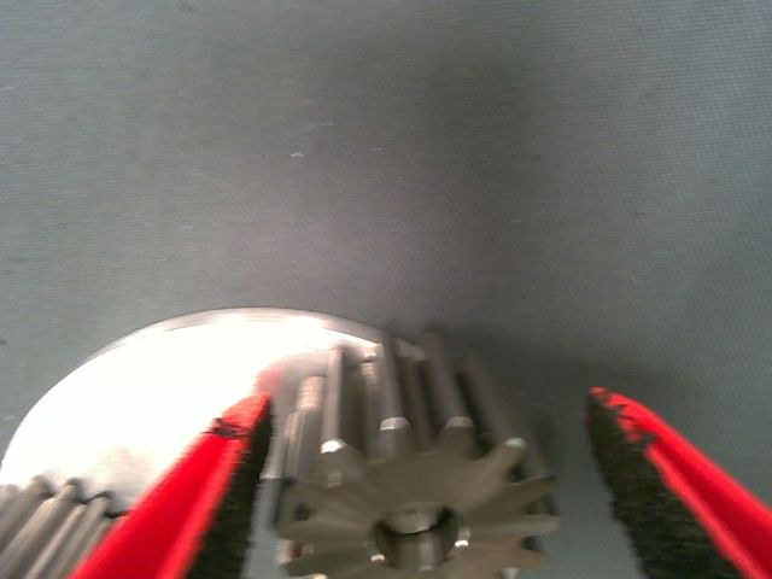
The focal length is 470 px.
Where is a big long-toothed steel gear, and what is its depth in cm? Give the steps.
Position in the image: (414, 479)
Endpoints: (285, 456), (539, 456)
Size in the image = 539 - 285 = 254 px
Real size: about 4.3 cm
Distance from the camera = focal length * real size / size in the image = 470 * 4.3 / 254 = 8.0 cm
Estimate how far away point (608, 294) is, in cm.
10.8
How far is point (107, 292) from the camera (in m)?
0.099
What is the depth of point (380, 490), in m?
0.075
